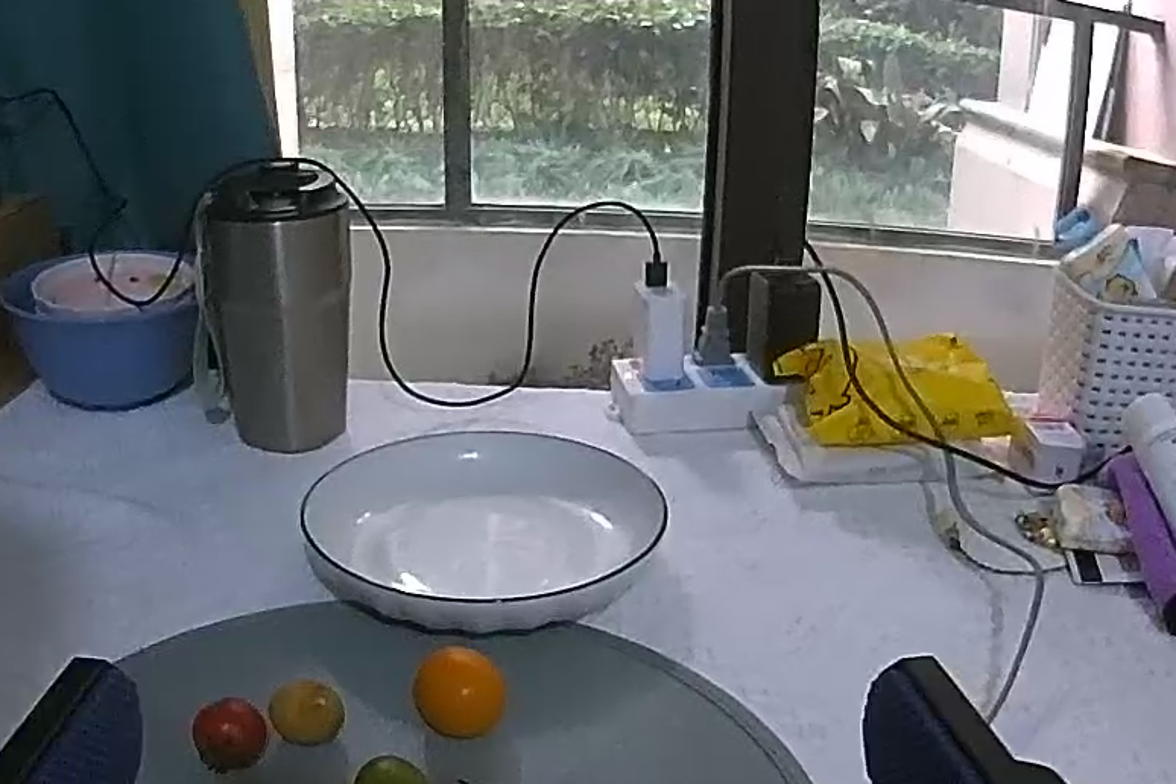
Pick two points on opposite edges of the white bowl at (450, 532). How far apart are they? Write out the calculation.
Real size: about 17.4 cm
Edges: (303, 532), (663, 532)
Size in pixels = 663 - 303 = 360 px
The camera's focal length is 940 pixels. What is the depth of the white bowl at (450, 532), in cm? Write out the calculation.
Depth = focal length * real size / size in pixels = 940 * 17.4 / 360 = 45.4 cm
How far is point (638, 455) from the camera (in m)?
0.575
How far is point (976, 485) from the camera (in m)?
0.510
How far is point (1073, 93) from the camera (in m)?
1.837
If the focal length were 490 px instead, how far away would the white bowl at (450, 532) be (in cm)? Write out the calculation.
Depth = focal length * real size / size in pixels = 490 * 17.4 / 360 = 23.7 cm
